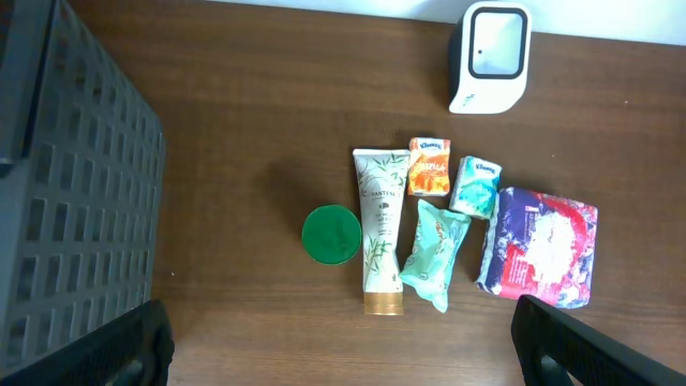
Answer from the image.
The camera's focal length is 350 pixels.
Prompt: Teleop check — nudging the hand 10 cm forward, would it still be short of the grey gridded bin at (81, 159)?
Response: Yes.

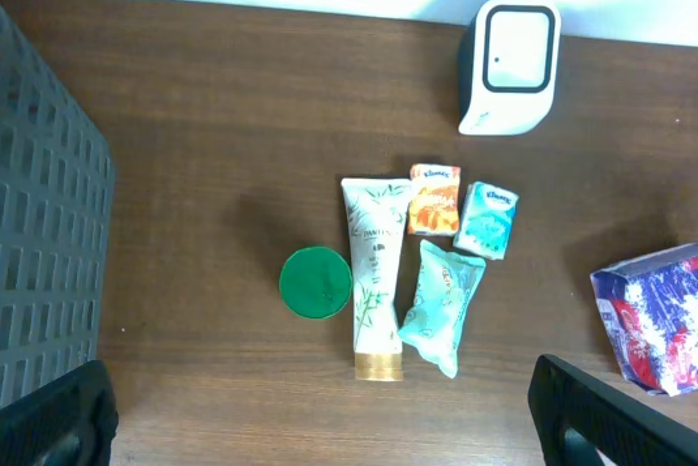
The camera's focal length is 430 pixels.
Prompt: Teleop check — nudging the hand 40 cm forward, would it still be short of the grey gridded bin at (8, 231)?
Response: No.

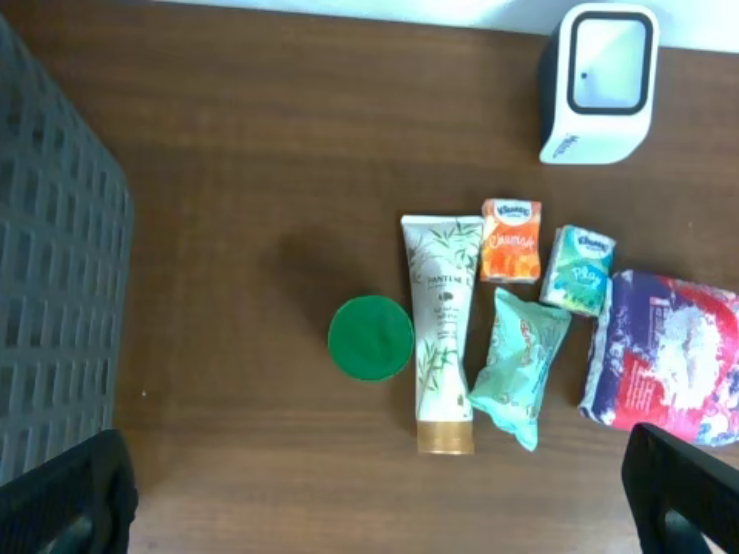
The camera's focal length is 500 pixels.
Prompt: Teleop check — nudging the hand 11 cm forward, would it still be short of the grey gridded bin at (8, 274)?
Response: Yes.

